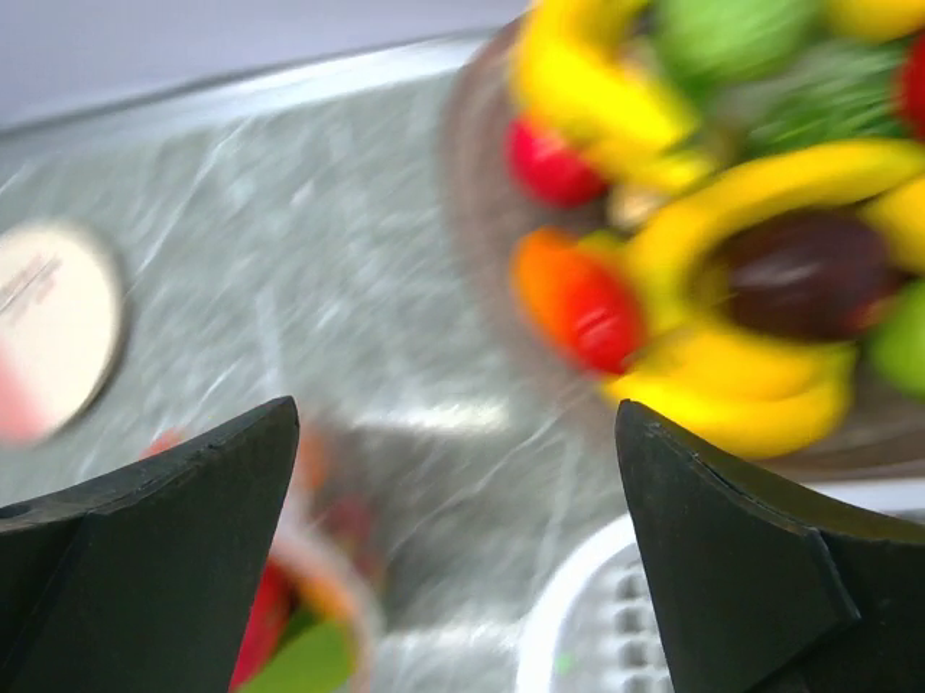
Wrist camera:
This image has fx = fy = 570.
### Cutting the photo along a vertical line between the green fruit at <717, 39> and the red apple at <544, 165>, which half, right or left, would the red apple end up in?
Left.

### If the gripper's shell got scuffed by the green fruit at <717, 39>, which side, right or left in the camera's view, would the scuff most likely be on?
Right.

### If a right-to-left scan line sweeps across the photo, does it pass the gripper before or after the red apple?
After.

